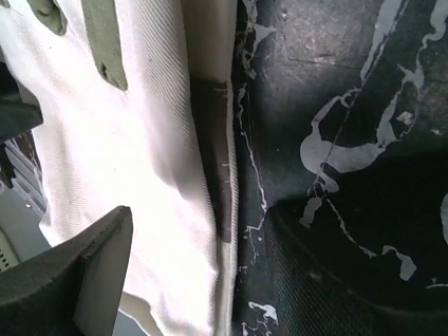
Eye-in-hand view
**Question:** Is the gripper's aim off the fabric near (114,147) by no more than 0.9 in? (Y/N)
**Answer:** N

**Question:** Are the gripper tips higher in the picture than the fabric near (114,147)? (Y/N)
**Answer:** N.

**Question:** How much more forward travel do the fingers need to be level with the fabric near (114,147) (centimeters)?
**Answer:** About 4.4 cm.

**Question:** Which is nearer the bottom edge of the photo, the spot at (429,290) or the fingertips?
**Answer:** The spot at (429,290).

